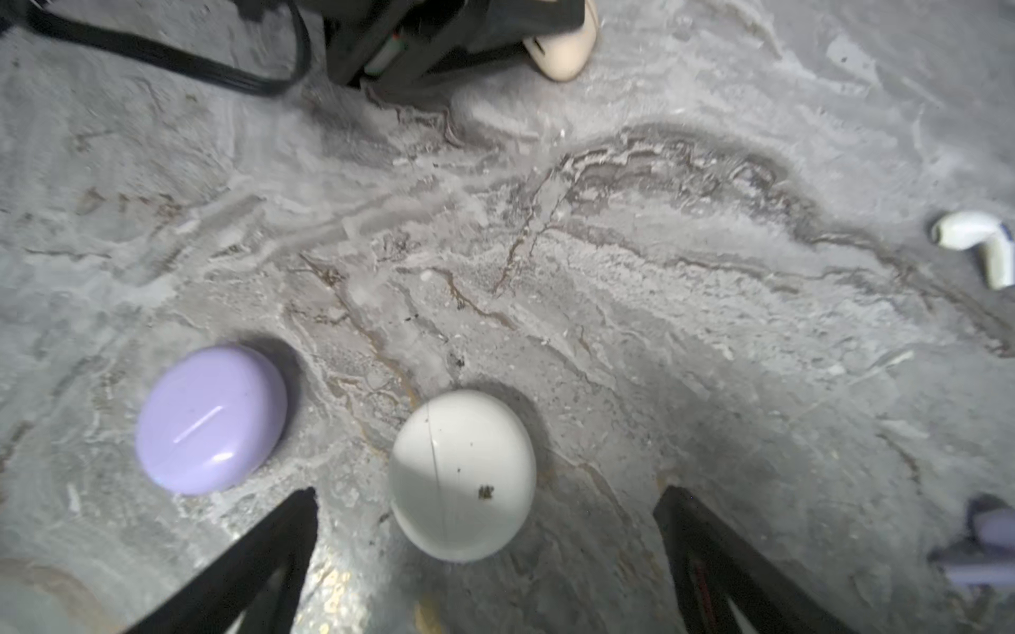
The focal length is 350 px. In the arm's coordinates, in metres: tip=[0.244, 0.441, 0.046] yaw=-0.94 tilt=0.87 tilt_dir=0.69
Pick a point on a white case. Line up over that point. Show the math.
White case: at (461, 473)
Spot straight below the gripper: (488, 504)
Error right in the picture ≈ -0.009 m
Error up in the picture ≈ 0.009 m
Picture right, in the arm's axes = (cos(yaw), sin(yaw)) = (cos(-0.94), sin(-0.94)) = (0.590, -0.808)
Picture up, in the arm's axes = (-sin(yaw), cos(yaw)) = (0.808, 0.590)
Move = error right · picture right + error up · picture up = -0.009 · (0.590, -0.808) + 0.009 · (0.808, 0.590) = (0.002, 0.013) m
Target = tip + move = (0.244, 0.441) + (0.002, 0.013) = (0.246, 0.454) m
Distance to move = √(0.002² + 0.013²) = 0.013 m
Lined up before moving (within 0.02 m)? 0.013 < 0.02, so yes
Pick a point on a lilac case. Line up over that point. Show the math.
Lilac case: at (211, 420)
Spot straight below the gripper: (488, 504)
Error right in the picture ≈ -0.095 m
Error up in the picture ≈ 0.024 m
Picture right, in the arm's axes = (cos(yaw), sin(yaw)) = (cos(-0.94), sin(-0.94)) = (0.590, -0.808)
Picture up, in the arm's axes = (-sin(yaw), cos(yaw)) = (0.808, 0.590)
Move = error right · picture right + error up · picture up = -0.095 · (0.590, -0.808) + 0.024 · (0.808, 0.590) = (-0.037, 0.091) m
Target = tip + move = (0.244, 0.441) + (-0.037, 0.091) = (0.207, 0.532) m
Distance to move = √((-0.037)² + 0.091²) = 0.098 m
Lined up before moving (within 0.02 m)? 0.098 ≥ 0.02, so no
